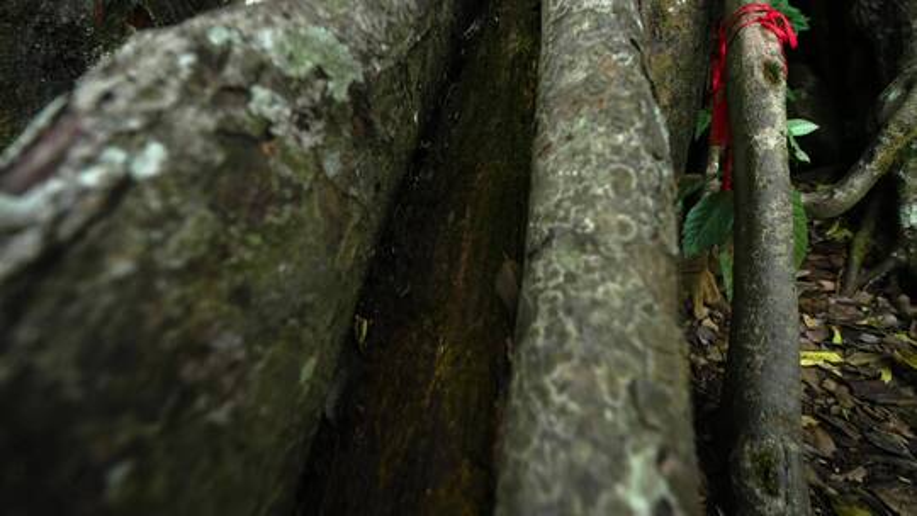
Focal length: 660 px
Along the viewing direction, how far away is the green leaf at pixel (798, 229)? Looks like 38.5 inches.
Which of pixel (476, 442) and the tree root at pixel (861, 246) is the camera farther from? The farther one is the tree root at pixel (861, 246).
Quick check: how far is pixel (325, 72) from the green leaf at pixel (798, 229)? Around 29.1 inches, point to point.
Compute the depth of pixel (281, 243) in camera coordinates. 21.6 inches.
